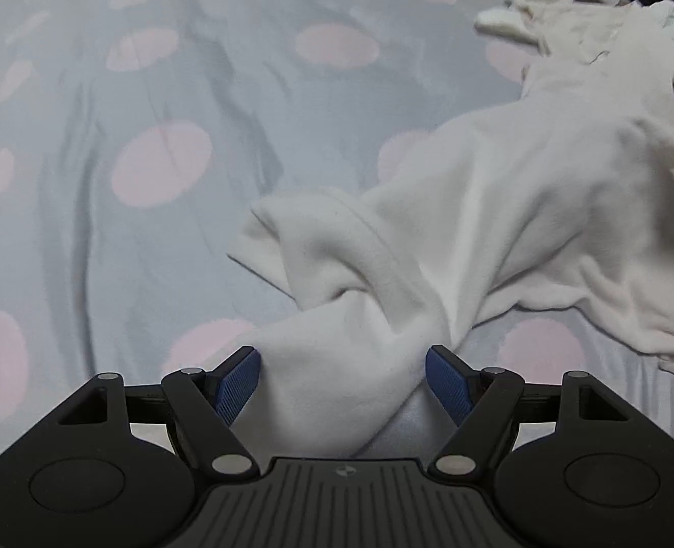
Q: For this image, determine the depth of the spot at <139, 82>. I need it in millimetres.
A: 255 millimeters, roughly.
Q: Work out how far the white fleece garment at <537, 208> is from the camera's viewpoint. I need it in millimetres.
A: The white fleece garment at <537, 208> sits about 179 millimeters away.
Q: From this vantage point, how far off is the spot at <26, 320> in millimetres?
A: The depth is 179 millimeters.
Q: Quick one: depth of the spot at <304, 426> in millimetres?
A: 159 millimeters or so.
